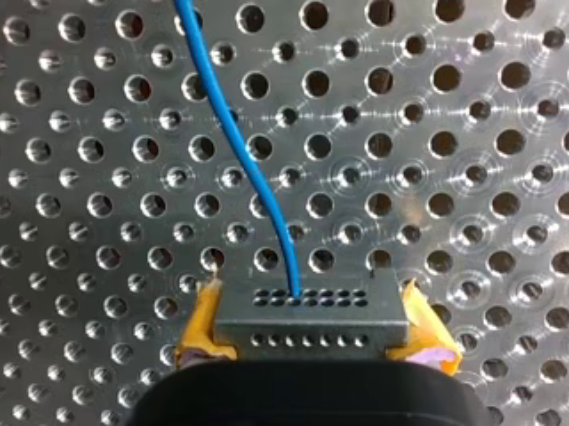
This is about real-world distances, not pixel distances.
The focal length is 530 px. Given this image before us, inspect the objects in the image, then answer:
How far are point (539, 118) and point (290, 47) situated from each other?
8.1cm

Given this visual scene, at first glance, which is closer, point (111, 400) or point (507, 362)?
point (507, 362)

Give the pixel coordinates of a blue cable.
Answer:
(239,144)

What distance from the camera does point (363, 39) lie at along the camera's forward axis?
0.547 feet

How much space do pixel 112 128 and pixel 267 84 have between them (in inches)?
2.22

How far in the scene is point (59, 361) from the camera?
219 millimetres

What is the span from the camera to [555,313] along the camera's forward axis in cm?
18.1

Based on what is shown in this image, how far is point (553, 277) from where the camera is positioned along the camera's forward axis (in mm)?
176

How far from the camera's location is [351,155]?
17.7cm

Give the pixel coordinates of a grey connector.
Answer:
(310, 306)

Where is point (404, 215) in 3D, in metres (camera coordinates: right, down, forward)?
(0.040, 0.001, 0.179)

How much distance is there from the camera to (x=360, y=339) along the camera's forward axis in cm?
10.9

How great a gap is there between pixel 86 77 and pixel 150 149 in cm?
3.1

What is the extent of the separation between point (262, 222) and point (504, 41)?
0.096 meters

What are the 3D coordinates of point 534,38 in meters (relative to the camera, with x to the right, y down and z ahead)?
(0.074, -0.052, 0.158)

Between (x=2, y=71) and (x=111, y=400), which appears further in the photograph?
(x=111, y=400)

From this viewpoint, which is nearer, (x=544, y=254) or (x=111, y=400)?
(x=544, y=254)

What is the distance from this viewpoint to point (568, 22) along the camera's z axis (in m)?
0.156

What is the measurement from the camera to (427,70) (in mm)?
166
